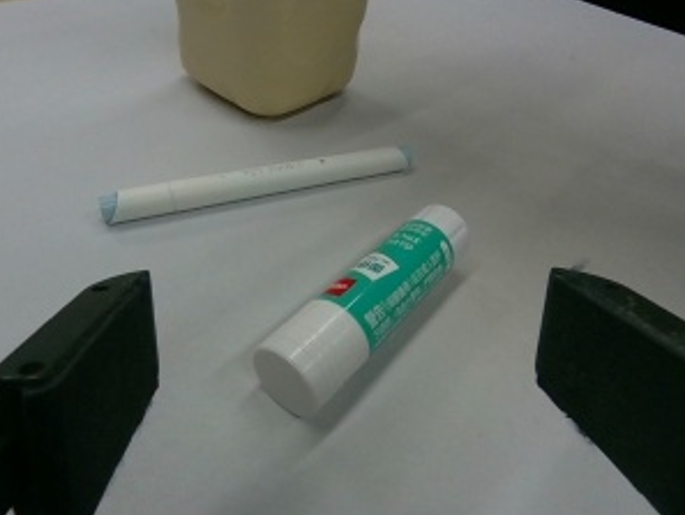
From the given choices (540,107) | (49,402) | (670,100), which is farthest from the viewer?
(670,100)

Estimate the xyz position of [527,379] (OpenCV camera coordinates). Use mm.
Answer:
(64, 43, 178)

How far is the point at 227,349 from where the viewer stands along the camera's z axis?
16.7cm

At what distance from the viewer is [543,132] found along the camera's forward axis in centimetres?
31.3

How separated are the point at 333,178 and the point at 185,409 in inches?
5.04

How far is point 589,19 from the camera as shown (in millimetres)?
487

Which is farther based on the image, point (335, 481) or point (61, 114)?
point (61, 114)

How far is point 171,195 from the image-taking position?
20.4cm

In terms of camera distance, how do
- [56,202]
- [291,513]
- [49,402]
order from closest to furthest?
[49,402] → [291,513] → [56,202]

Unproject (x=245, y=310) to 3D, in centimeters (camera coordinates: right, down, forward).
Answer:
(-3.5, 1.9, 18.0)

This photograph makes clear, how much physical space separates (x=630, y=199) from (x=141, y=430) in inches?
10.23

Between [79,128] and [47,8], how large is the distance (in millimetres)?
173

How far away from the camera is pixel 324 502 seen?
0.449 feet

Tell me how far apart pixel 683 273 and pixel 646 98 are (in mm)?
195

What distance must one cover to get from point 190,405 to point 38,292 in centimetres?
7.3

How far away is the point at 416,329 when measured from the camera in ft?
0.611

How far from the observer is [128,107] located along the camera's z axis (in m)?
0.267

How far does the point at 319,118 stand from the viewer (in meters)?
0.287

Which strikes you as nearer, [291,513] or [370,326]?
[291,513]

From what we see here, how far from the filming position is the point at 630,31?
480 mm

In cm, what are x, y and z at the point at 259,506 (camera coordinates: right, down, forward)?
(-2.2, 6.7, 13.3)

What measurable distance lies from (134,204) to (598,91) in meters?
0.332

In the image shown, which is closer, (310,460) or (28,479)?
(28,479)
